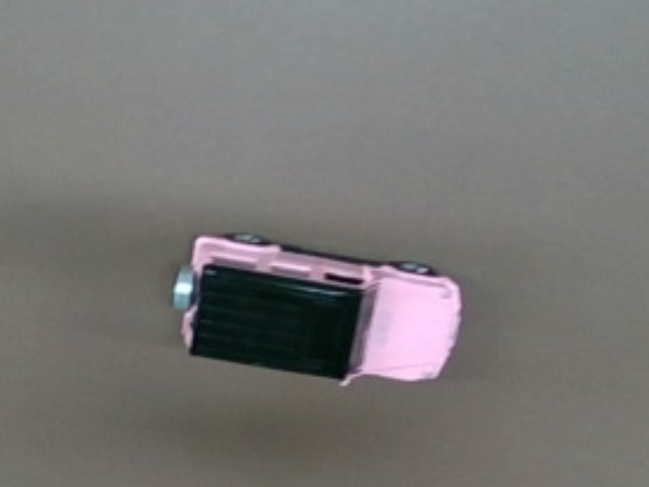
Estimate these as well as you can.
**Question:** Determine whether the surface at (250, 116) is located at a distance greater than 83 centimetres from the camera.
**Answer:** no

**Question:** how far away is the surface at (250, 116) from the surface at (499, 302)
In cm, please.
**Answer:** 14.8 centimetres

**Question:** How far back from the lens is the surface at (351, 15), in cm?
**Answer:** 41.5 centimetres

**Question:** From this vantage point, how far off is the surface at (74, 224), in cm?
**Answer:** 42.6 centimetres

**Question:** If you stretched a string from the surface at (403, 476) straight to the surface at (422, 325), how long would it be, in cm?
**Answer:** 9.4 centimetres

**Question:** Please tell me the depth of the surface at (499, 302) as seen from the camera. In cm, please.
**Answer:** 44.7 centimetres

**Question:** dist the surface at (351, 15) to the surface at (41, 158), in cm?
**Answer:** 15.6 centimetres

